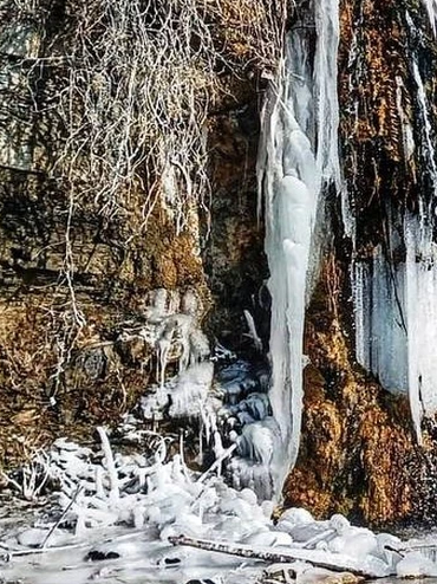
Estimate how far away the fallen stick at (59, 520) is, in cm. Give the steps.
Opposite edges: (83, 486), (39, 548)
Physical size: about 31.1 cm
Size in pixels = sqrt((83 - 39)^2 + (548 - 486)^2) = 76 px
Focal length: about 940 px
Depth = focal length * physical size / size in pixels = 940 * 31.1 / 76 = 384.7 cm
